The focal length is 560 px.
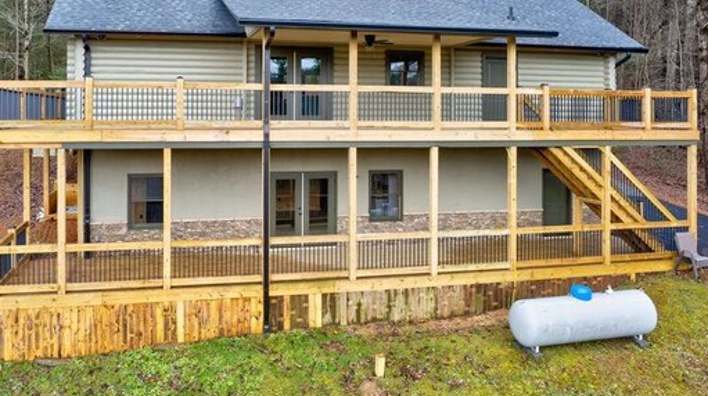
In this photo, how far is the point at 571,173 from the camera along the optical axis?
13.0 meters

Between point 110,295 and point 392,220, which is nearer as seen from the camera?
point 110,295

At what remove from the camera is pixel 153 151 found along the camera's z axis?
1244 centimetres

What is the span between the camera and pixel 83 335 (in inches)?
368

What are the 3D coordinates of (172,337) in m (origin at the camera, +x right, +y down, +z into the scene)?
(-3.19, 2.44, 9.73)

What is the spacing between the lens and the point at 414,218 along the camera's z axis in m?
14.3

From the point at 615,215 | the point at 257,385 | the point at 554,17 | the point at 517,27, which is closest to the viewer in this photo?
the point at 257,385

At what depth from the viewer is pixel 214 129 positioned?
398 inches

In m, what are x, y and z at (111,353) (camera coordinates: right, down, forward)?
(-4.11, 2.64, 9.36)

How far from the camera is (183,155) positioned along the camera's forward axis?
12.8m

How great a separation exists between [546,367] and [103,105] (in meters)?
10.3

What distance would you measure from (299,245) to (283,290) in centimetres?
210

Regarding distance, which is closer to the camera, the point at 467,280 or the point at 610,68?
the point at 467,280

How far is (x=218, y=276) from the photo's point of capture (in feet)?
33.7

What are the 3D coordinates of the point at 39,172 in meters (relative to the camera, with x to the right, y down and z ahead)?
(-12.52, -1.02, 21.76)

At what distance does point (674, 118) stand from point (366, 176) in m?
7.14

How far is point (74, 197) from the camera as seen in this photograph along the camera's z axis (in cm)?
1490

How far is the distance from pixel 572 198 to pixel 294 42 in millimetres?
8338

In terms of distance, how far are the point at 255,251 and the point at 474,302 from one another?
4918mm

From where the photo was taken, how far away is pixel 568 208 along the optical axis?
49.9ft

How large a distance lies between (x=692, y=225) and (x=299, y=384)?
9.32m

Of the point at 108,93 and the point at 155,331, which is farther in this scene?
the point at 108,93

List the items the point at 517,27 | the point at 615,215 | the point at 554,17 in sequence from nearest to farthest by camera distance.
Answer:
the point at 517,27 < the point at 615,215 < the point at 554,17
